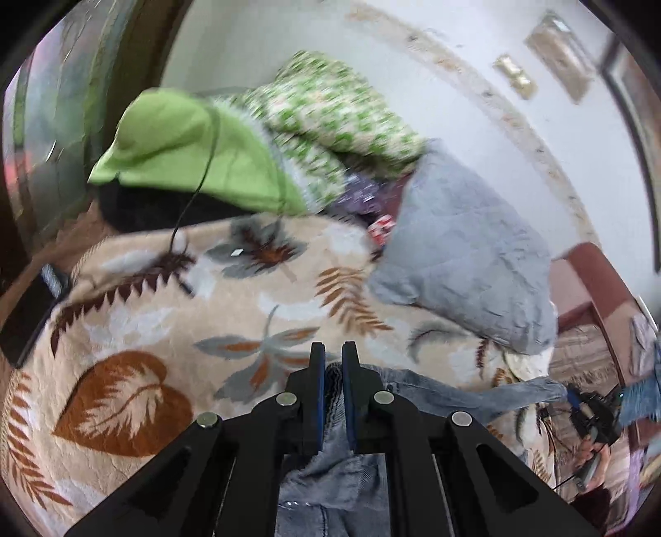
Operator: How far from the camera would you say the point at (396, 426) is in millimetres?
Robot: 63 mm
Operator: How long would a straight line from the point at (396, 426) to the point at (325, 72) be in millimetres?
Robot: 708 mm
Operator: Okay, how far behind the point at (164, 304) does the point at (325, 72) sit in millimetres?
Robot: 218 mm
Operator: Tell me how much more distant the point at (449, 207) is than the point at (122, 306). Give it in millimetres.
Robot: 283 mm
